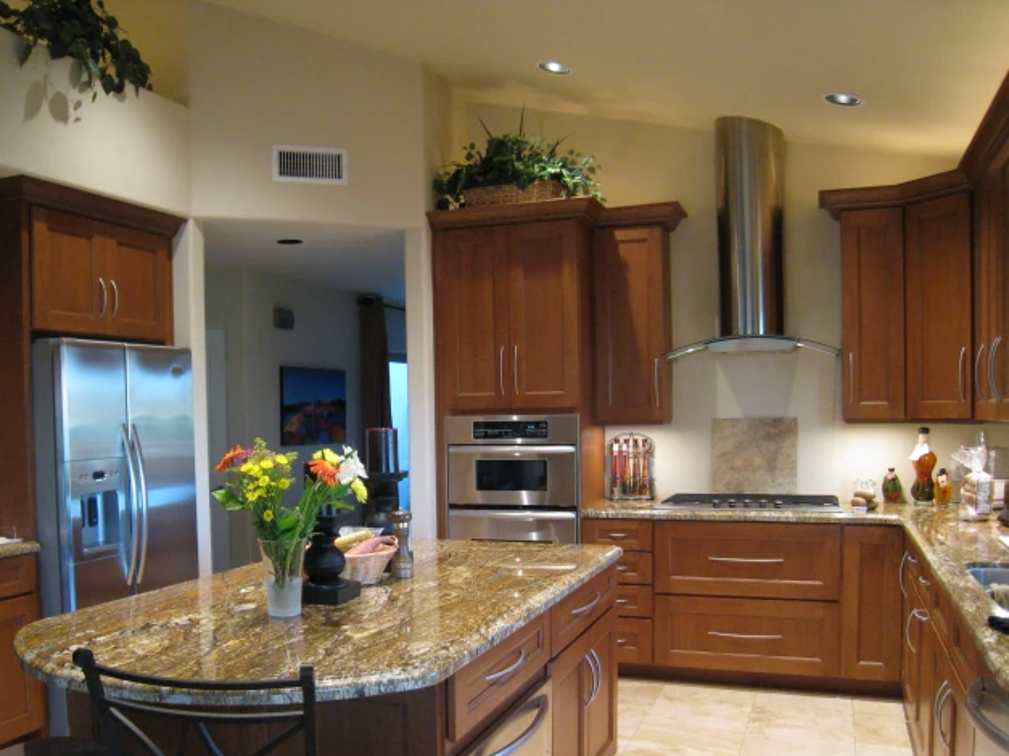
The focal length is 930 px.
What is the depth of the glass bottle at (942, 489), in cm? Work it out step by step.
Edges: (943, 467), (942, 506)
Real size ≈ 18.6 cm
Apparent size = √((943 − 942)² + (506 − 467)²) = 39 px
Distance from the camera = focal length × real size / apparent size = 930 × 18.6 / 39 = 443.5 cm
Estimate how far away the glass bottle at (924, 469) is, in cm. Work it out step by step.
Edges: (923, 426), (923, 502)
Real size ≈ 37.7 cm
Apparent size = 502 − 426 = 76 px
Distance from the camera = focal length × real size / apparent size = 930 × 37.7 / 76 = 461.3 cm
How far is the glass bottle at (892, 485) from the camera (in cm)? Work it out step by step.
Edges: (890, 467), (893, 503)
Real size ≈ 18.4 cm
Apparent size = √((893 − 890)² + (503 − 467)²) = 36 px
Distance from the camera = focal length × real size / apparent size = 930 × 18.4 / 36 = 475.3 cm
